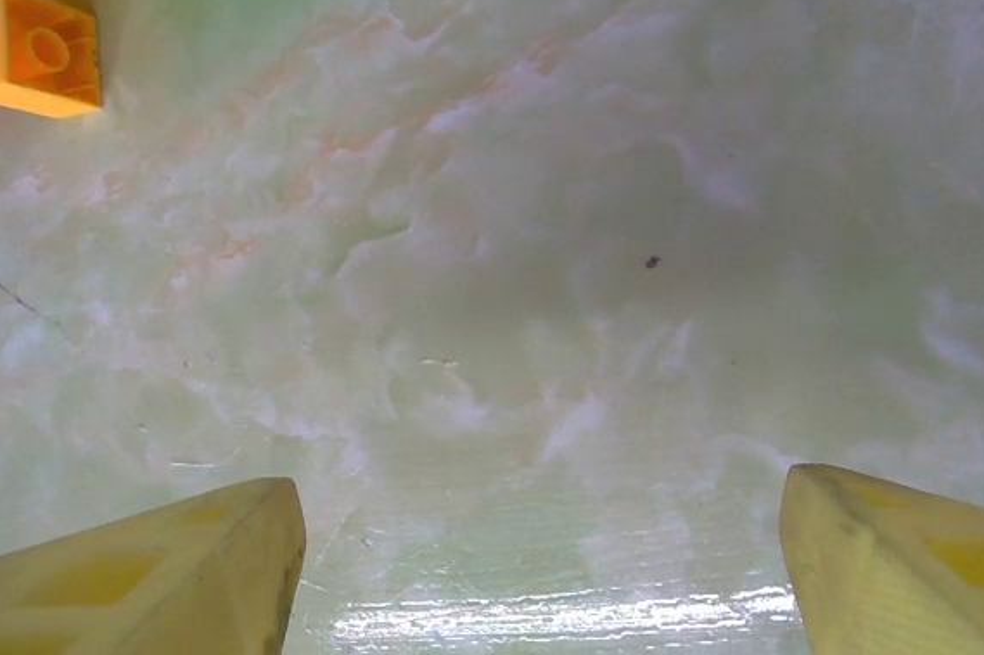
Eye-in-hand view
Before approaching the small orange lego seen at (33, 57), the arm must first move 14.9 centimetres to the left and 3.9 centimetres up.
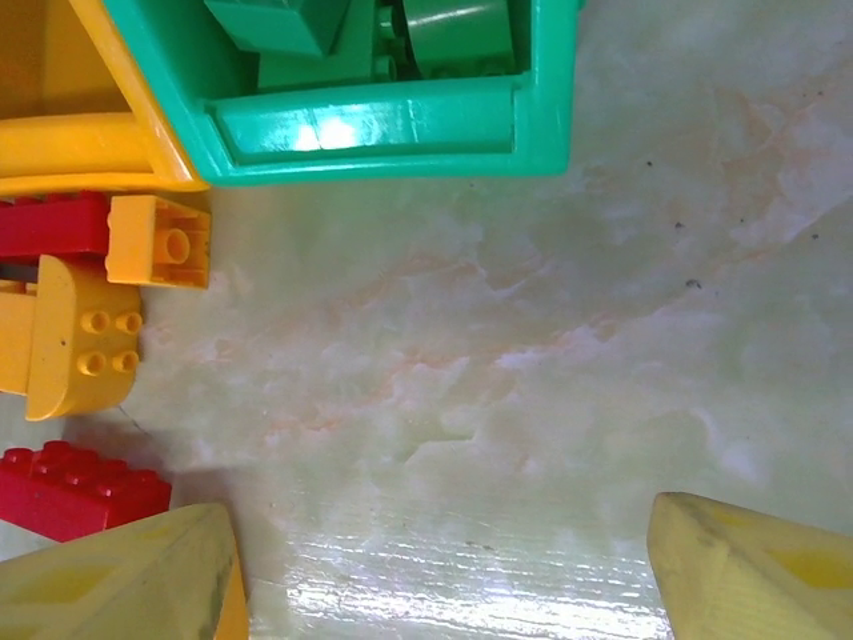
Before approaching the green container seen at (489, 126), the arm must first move 1.5 centimetres to the right and 6.1 centimetres up.
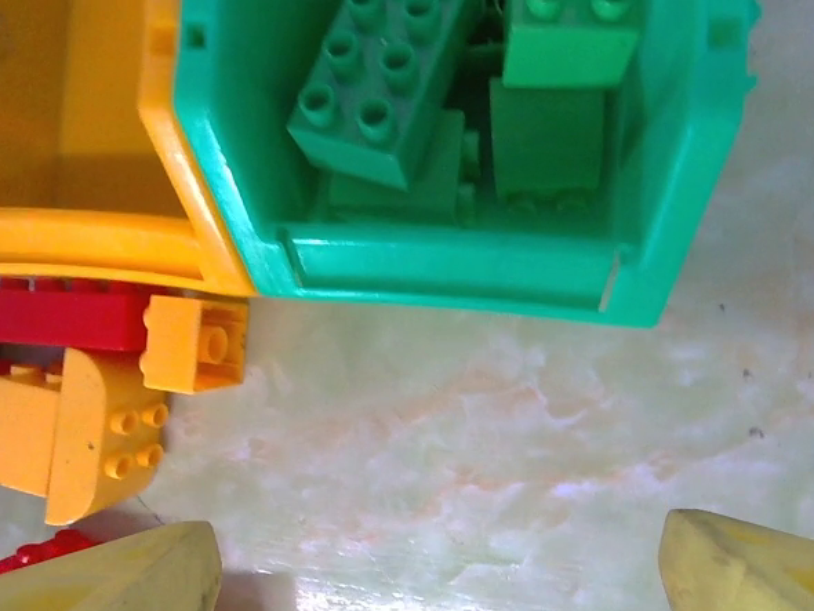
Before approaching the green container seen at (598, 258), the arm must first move 4.2 centimetres to the right and 3.1 centimetres up.
